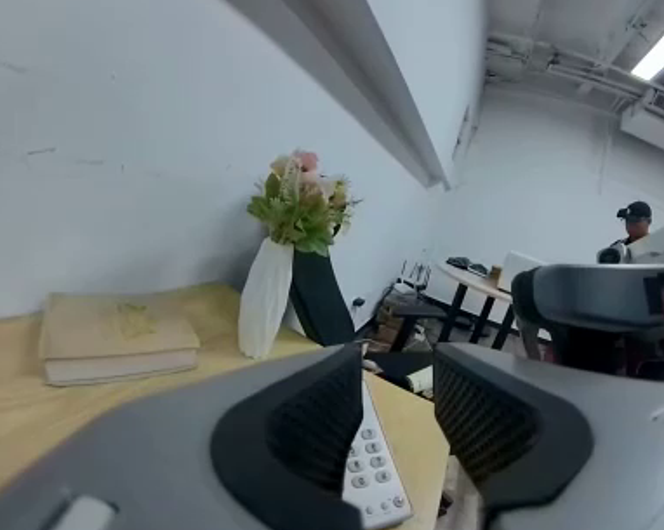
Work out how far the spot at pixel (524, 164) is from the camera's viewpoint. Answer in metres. approximately 2.674 metres
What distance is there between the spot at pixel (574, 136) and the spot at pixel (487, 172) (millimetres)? approximately 1417 millimetres
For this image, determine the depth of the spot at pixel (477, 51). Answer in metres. approximately 1.716 metres
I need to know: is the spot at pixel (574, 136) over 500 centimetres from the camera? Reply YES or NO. NO
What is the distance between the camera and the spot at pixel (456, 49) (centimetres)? approximately 115.1 centimetres
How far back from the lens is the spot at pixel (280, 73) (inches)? approximately 22.3 inches
